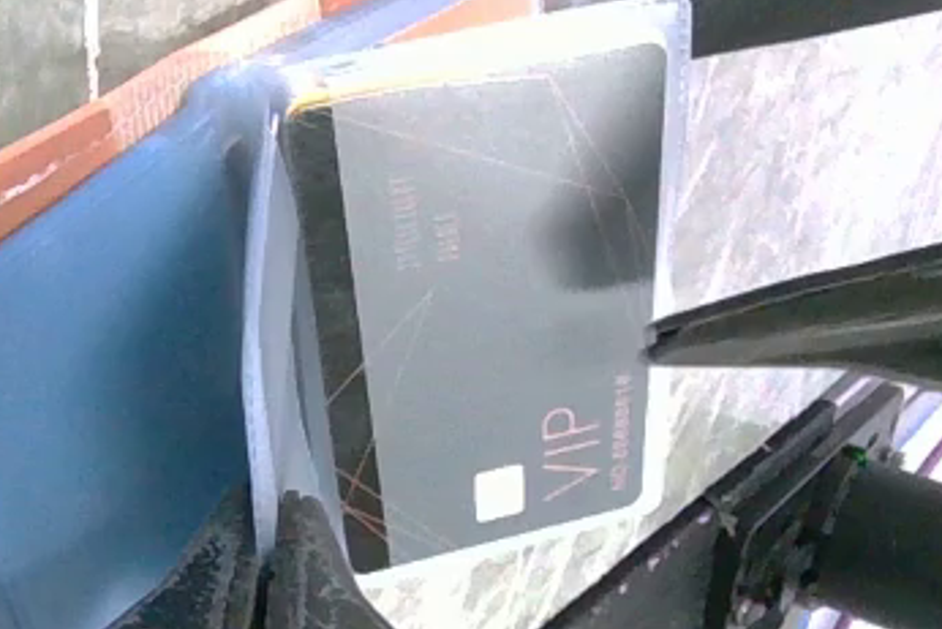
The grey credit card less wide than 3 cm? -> no
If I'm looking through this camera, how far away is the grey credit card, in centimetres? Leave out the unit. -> 16.6
